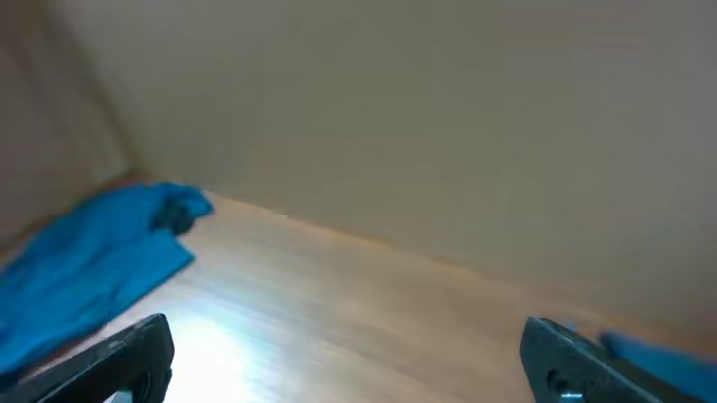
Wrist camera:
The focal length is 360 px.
1. Tell me the distance from the viewpoint to point column 167, row 54. Use meters.
0.682 metres
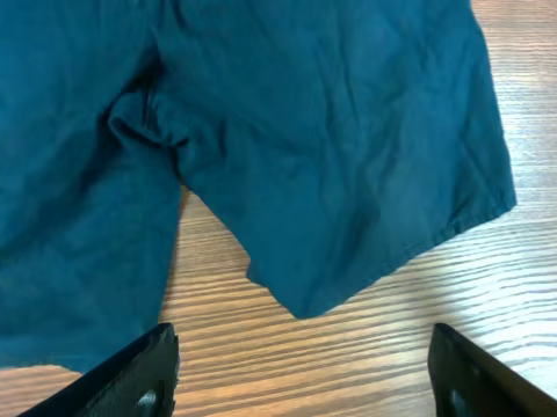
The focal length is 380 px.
2. Tell me the distance from the viewpoint to point column 489, row 34. Use meters.
0.299 metres
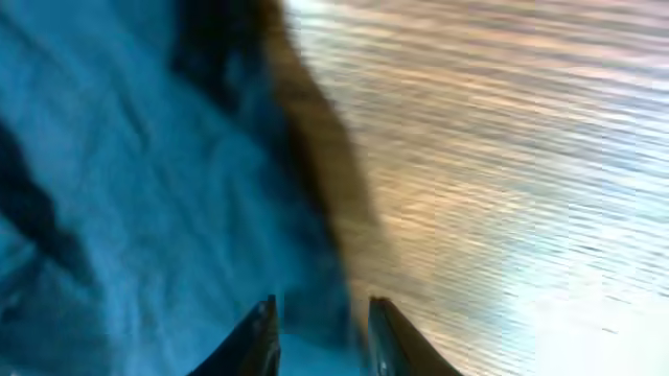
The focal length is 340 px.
3. Tell me the distance from the viewpoint to point column 660, row 248. Use meters.
0.086 metres
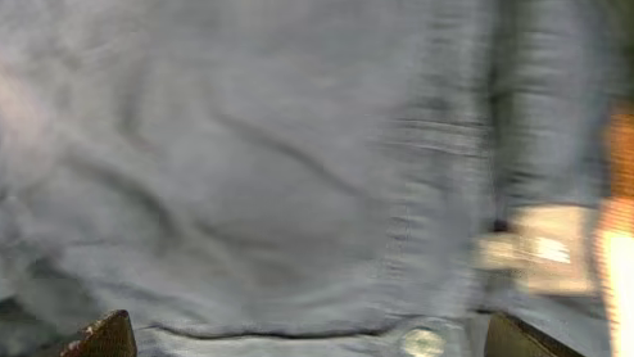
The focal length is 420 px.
4. Tell me the distance from the viewpoint to point column 345, row 57. Use meters.
0.211 metres
